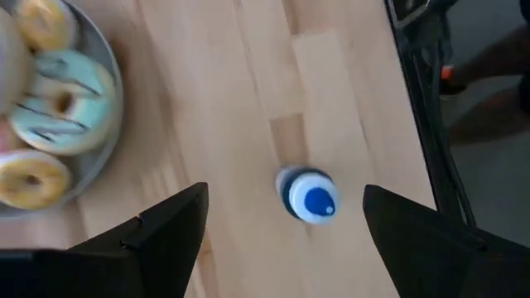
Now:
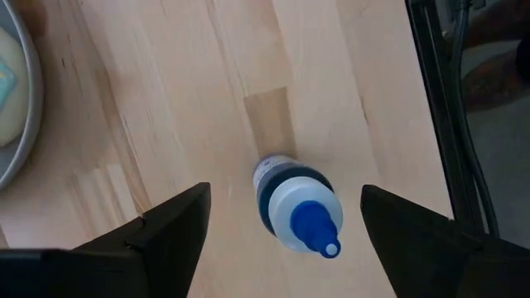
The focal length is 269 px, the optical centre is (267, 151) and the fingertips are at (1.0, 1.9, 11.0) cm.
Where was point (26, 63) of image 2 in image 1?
[118, 91]
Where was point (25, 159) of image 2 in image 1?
[108, 158]
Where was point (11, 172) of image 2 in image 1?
[96, 170]
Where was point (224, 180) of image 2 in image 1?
[251, 182]
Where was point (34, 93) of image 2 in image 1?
[120, 112]
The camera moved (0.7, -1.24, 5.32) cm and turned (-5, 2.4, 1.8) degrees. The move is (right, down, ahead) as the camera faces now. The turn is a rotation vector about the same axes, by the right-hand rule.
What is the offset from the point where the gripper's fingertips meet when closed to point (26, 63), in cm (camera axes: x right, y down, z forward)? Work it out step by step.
Same point in image 1: (118, 91)
Lens distortion: small
With the camera's turn undone = (118, 91) rotated by (5, -2.4, -1.8) degrees = (97, 69)
Shift in x = 97 - 26 = 71 px
Pixels from centre = 97 - 267 = -170 px
Depth = (focal length * move right - pixels from centre * move ahead) / shift = (269 * 0.7 - (-170) * 5.32) / 71 = (188.3 - (-904.4)) / 71 = 1092.7 / 71 = 15.4 cm
Right of the camera = (x - centre x) * depth / focal length = (26 - 267) * 15.4 / 269 = -13.8 cm
Down from the camera = (y - centre y) * depth / focal length = (63 - 151) * 15.4 / 269 = -5.0 cm
From the fingertips = (right, down, depth) - fingertips = (-13.8, -5.0, 15.4) - (1.0, 1.9, 11.0) = (-14.8, -6.9, 4.4) cm
Would the fingertips close on that exact spot? no
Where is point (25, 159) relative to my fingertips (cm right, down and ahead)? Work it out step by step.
Same point in image 1: (108, 158)
Lens distortion: small
With the camera's turn undone = (108, 158) rotated by (5, -2.4, -1.8) degrees = (92, 140)
Shift in x = 92 - 25 = 67 px
Pixels from centre = 92 - 267 = -175 px
Depth = (focal length * move right - pixels from centre * move ahead) / shift = (269 * 0.7 - (-175) * 5.32) / 67 = (188.3 - (-931)) / 67 = 1119.3 / 67 = 16.7 cm
Right of the camera: about -15.2 cm
Down from the camera: about 0.5 cm
From the fingertips = (right, down, depth) - fingertips = (-15.2, 0.5, 16.7) - (1.0, 1.9, 11.0) = (-16.2, -1.4, 5.7) cm
Would the fingertips close on that exact spot? no
